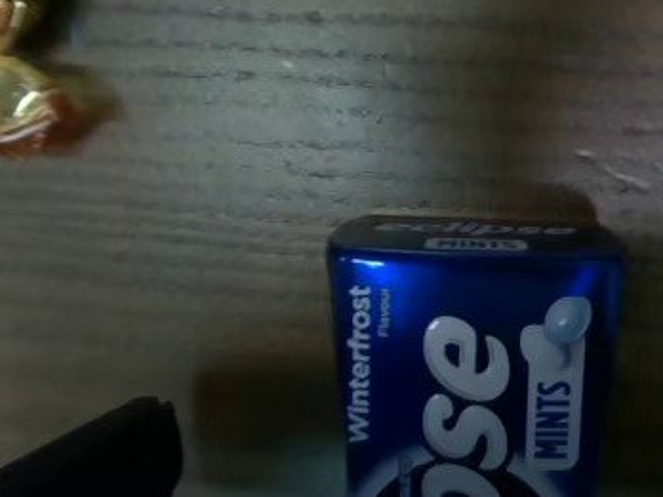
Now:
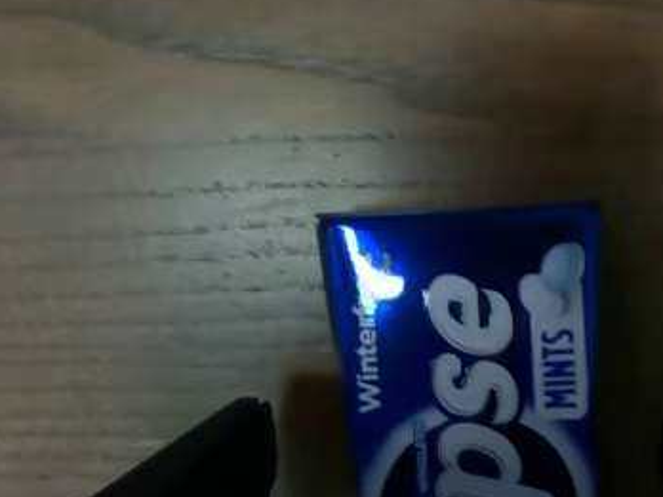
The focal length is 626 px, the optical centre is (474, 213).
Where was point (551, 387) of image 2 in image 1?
moved
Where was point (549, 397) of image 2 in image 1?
moved
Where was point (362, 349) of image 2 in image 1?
moved
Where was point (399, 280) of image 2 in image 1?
moved
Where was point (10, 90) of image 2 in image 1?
out of view
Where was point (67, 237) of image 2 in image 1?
out of view
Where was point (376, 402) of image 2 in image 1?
moved
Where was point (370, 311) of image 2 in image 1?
moved
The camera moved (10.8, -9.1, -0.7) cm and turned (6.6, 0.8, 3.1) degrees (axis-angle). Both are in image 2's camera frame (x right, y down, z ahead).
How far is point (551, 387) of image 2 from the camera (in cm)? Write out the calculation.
Same point in image 1: it moved, so can't triangulate
Depth: about 8.1 cm
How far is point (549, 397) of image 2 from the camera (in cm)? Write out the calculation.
Same point in image 1: it moved, so can't triangulate
Depth: about 8.1 cm
